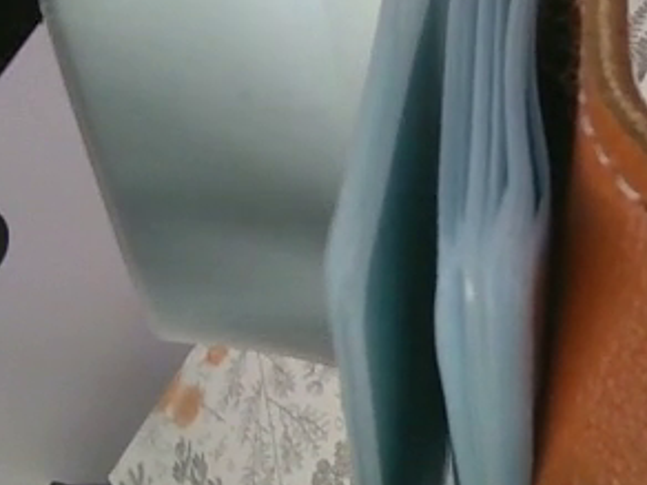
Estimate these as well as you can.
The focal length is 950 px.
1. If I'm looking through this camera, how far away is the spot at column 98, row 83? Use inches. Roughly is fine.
Approximately 6 inches
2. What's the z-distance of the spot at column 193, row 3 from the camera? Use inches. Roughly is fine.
Approximately 5 inches
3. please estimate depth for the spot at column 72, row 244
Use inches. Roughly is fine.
Approximately 26 inches
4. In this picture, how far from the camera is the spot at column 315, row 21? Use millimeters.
Approximately 124 millimeters
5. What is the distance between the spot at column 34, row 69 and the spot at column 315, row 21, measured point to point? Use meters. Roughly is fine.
Approximately 0.52 meters
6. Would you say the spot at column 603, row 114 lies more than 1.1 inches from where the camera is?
Yes
